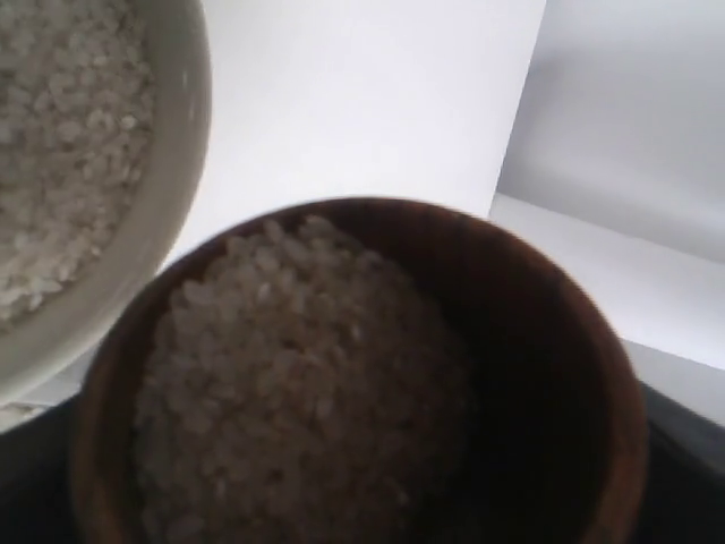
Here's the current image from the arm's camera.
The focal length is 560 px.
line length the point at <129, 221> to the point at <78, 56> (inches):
1.5
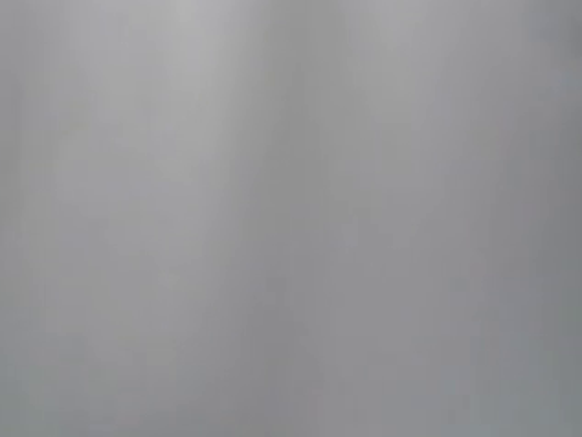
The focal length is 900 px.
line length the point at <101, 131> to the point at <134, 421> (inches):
9.4
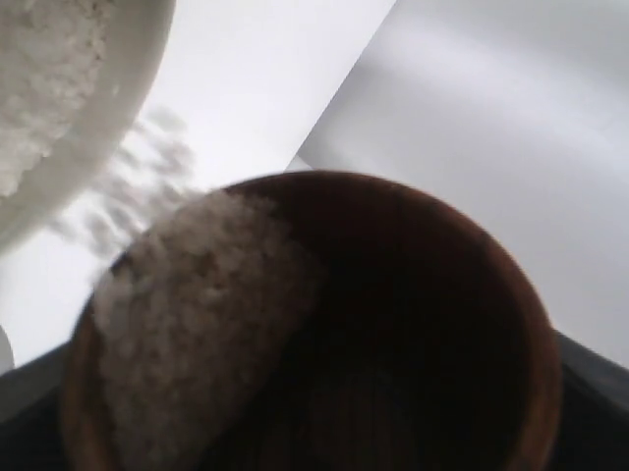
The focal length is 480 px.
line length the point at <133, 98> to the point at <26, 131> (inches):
1.1
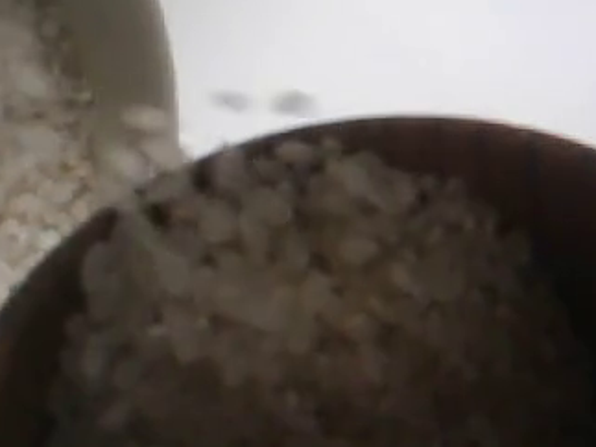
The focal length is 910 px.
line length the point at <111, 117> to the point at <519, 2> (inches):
9.2
